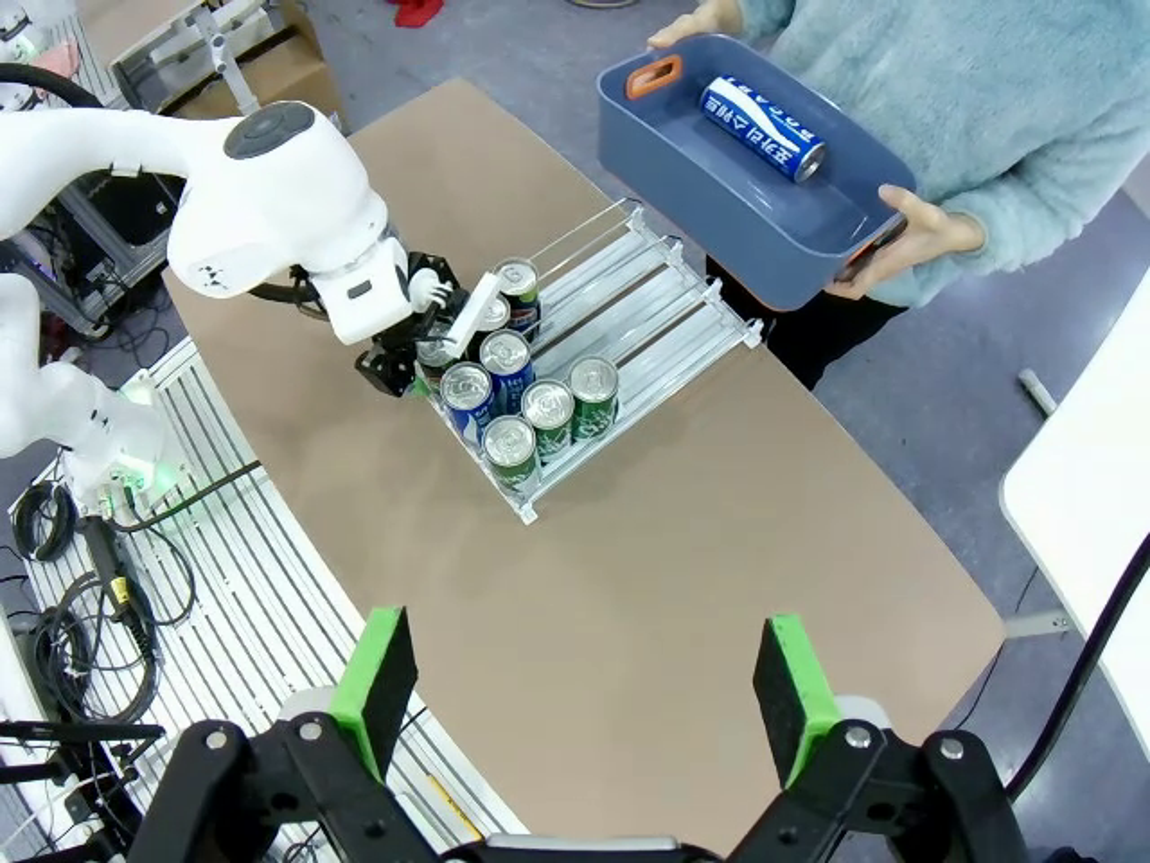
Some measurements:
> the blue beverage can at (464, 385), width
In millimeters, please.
Maybe 49 millimeters.
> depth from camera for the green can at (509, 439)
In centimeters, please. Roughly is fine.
I'd estimate 62 centimeters.
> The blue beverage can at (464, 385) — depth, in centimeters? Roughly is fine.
I'd say 63 centimeters.
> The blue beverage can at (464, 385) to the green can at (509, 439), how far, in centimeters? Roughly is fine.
They're about 7 centimeters apart.
